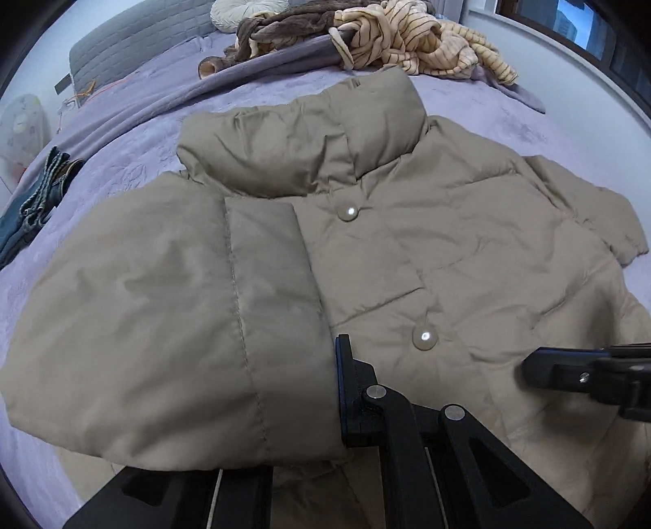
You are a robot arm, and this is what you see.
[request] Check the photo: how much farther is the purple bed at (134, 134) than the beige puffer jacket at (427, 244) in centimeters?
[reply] About 11.8cm.
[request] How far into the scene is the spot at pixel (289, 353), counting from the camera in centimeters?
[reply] About 7.5cm.
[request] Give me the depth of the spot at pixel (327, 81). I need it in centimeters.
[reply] About 34.7cm.
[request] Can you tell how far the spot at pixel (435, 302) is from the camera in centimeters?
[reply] About 14.1cm.
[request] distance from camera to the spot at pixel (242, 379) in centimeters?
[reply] About 6.2cm.
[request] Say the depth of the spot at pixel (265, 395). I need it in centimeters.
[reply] About 6.3cm.
